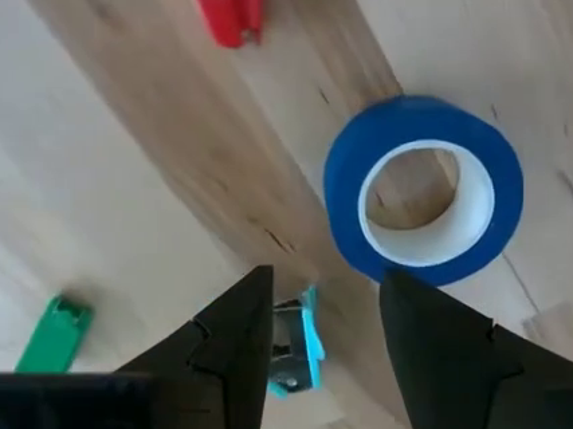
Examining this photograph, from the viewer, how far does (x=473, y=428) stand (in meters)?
0.06

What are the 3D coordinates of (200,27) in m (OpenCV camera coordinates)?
(-0.028, -0.060, 0.140)

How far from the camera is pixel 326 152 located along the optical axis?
156 millimetres

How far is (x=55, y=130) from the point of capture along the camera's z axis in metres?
0.15

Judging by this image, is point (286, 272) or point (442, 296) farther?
point (286, 272)

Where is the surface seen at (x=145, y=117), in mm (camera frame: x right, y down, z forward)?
(-49, -34, 151)

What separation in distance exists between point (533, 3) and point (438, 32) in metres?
0.03

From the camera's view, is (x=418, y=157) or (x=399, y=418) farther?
(x=399, y=418)

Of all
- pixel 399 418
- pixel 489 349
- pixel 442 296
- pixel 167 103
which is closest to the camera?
pixel 489 349

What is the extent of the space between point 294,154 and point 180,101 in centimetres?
4.3

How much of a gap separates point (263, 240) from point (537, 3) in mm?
122

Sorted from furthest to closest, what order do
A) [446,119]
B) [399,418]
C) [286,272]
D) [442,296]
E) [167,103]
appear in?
[399,418]
[286,272]
[167,103]
[446,119]
[442,296]

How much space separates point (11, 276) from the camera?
0.18m

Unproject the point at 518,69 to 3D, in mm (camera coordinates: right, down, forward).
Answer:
(78, -49, 144)

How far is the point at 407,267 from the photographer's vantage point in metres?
0.14

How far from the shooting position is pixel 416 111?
0.13 meters

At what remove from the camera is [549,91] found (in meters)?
0.15

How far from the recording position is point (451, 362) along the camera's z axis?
70mm

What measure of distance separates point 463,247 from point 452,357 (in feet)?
0.27

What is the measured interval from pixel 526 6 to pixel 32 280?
206 mm

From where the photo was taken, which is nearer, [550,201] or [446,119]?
[446,119]

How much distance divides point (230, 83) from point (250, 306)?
0.09 meters

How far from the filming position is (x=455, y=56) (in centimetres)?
14.3
